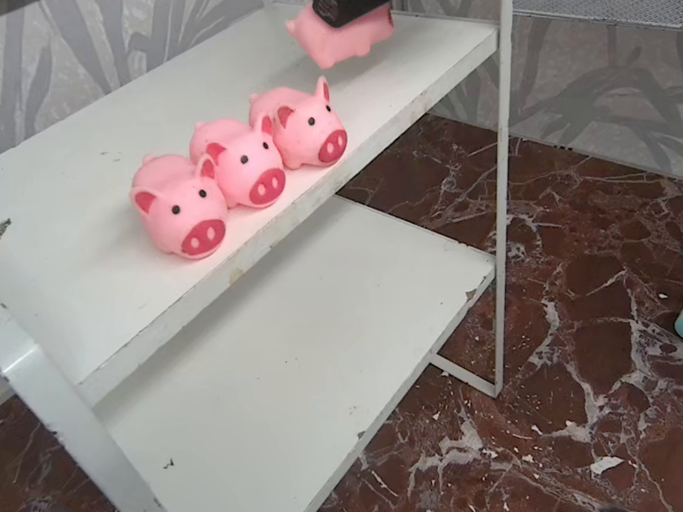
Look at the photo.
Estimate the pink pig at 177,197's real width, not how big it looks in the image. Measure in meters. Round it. 0.03 m
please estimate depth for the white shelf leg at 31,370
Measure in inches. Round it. 6 in
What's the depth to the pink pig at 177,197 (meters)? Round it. 0.19 m
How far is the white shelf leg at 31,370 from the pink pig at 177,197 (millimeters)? 71 mm
